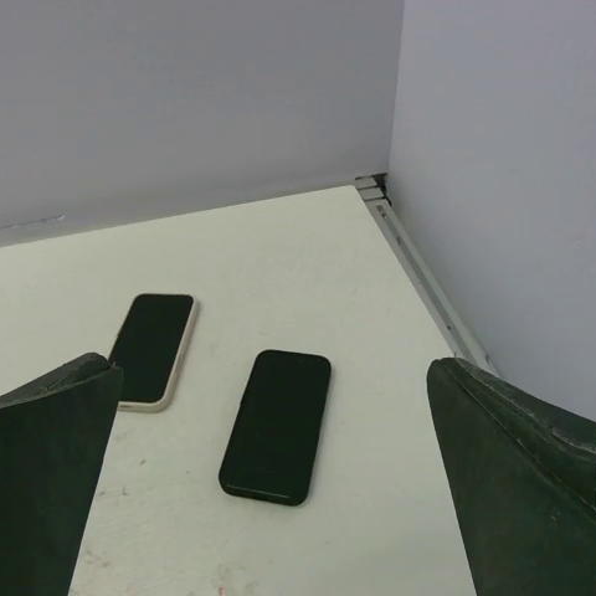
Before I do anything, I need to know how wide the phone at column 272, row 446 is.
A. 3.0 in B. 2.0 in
A

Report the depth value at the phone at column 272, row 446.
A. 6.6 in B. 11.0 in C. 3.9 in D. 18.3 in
D

